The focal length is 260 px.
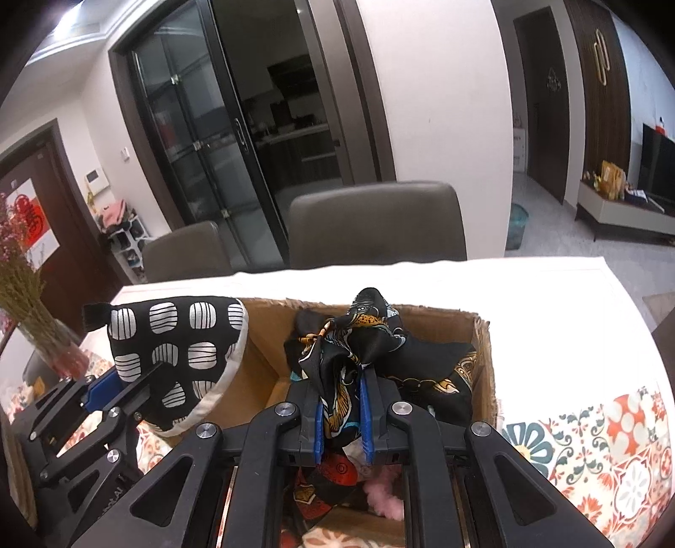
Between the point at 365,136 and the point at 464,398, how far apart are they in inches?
52.83

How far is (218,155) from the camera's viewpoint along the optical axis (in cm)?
128.7

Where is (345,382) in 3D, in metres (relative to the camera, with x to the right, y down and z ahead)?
(0.001, 0.037, 0.099)

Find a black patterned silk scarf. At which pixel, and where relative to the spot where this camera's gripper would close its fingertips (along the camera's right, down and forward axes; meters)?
(359, 337), offset (0.006, -0.017, -0.023)

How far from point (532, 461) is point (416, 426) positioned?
0.246 meters

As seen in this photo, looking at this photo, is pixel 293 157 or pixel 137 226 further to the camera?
pixel 293 157

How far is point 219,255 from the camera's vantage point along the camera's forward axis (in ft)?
1.963

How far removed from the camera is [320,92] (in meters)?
1.108

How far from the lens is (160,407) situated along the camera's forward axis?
0.115 m

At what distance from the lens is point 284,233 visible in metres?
1.602

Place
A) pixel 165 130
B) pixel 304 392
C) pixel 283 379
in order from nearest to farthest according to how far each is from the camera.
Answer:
pixel 304 392, pixel 283 379, pixel 165 130

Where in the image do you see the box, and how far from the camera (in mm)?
(481,358), 146 mm

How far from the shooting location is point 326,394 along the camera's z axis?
92 mm

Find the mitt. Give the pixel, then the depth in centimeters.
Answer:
[177, 350], 12.2 centimeters

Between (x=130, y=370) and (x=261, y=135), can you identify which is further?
(x=261, y=135)

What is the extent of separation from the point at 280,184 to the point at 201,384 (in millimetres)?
3514

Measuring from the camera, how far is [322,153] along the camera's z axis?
2887 millimetres

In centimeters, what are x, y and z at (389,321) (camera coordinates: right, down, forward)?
(2.1, 1.4, 11.3)

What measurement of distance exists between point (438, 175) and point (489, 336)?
45.18 inches

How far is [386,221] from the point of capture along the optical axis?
50.2 centimetres
